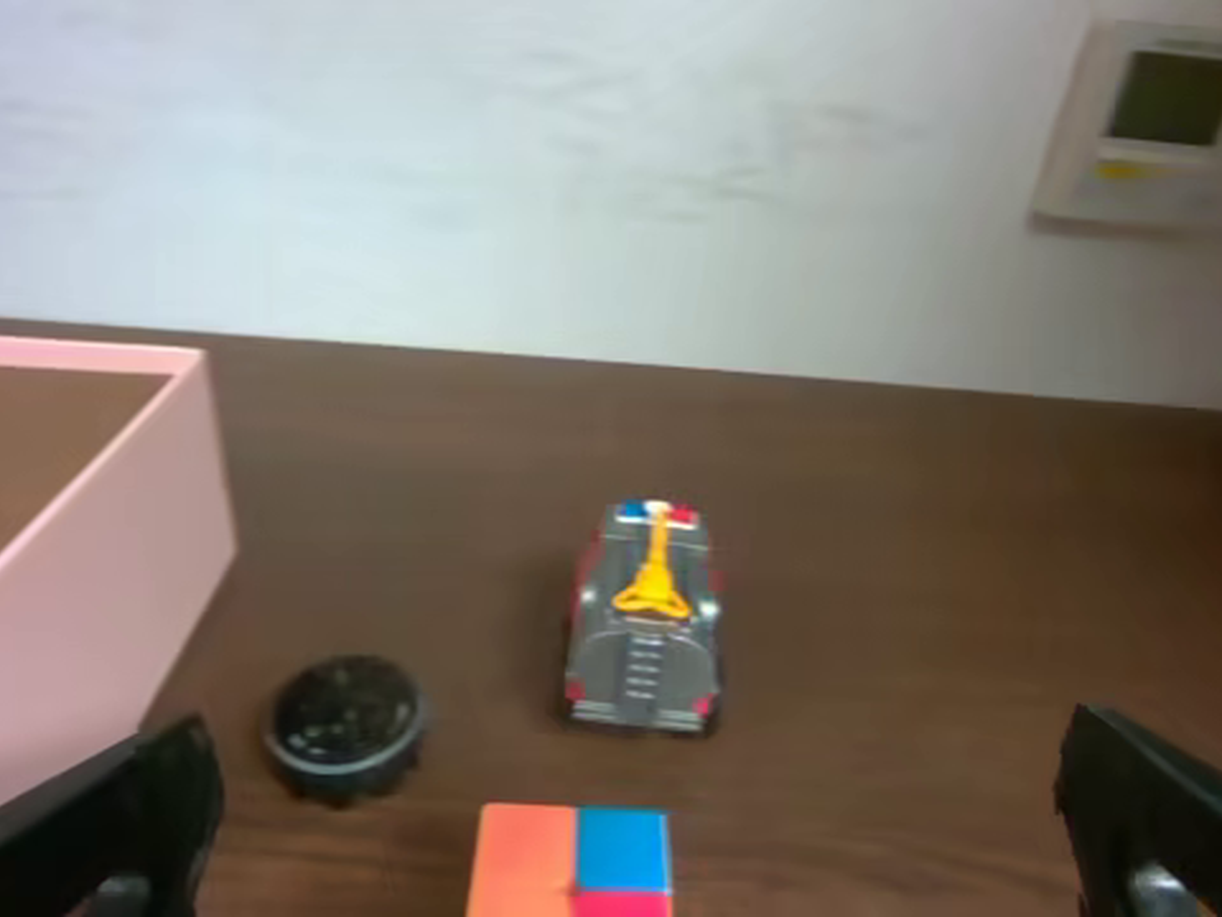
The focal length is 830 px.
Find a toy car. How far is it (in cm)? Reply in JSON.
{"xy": [640, 663], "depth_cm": 26.8}
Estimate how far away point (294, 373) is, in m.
0.556
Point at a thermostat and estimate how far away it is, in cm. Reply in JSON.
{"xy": [1167, 136], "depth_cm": 54.1}
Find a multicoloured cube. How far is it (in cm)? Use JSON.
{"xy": [566, 862], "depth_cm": 21.1}
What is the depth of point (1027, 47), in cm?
52.3
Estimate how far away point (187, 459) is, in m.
0.317
